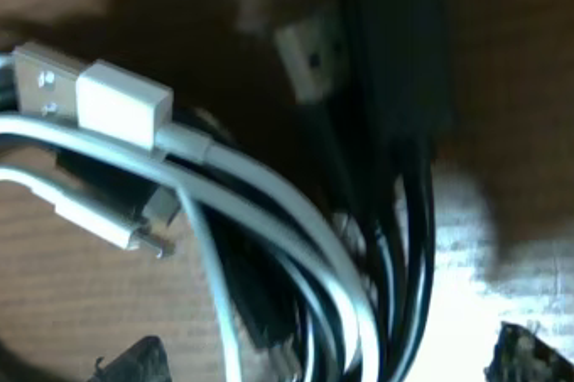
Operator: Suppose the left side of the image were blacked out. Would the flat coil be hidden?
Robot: yes
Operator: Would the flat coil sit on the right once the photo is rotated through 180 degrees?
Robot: yes
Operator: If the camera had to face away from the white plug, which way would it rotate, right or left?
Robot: right
